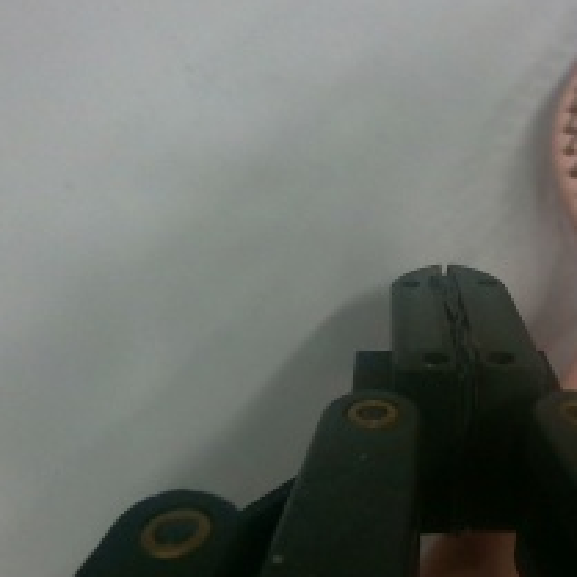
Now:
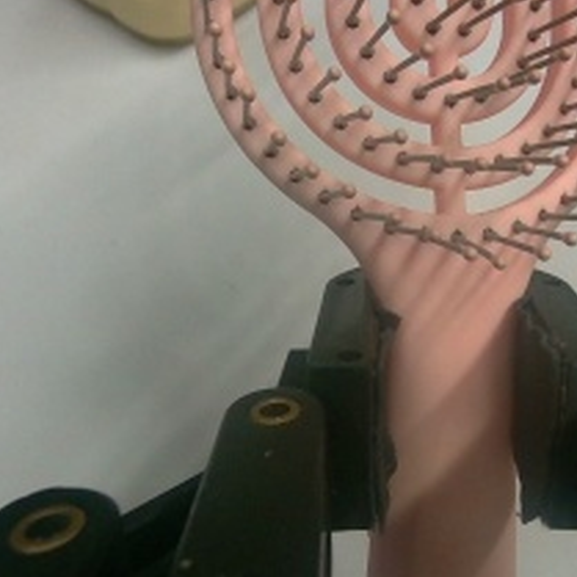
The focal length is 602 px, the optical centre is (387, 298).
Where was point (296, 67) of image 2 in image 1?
moved
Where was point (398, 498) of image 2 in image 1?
moved
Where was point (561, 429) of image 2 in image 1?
on the gripper
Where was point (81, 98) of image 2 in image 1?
out of view
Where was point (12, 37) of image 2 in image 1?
out of view
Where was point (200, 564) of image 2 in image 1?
on the gripper
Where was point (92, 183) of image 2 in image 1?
out of view
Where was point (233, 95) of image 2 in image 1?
moved
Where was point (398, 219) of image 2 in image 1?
moved
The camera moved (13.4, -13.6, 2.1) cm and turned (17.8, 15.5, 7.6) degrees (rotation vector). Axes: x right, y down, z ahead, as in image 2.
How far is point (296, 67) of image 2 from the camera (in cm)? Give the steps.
In image 1: it moved, so can't triangulate
Estimated depth ~ 8.0 cm
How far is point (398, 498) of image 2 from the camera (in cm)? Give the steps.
In image 1: it moved, so can't triangulate
Estimated depth ~ 8.7 cm
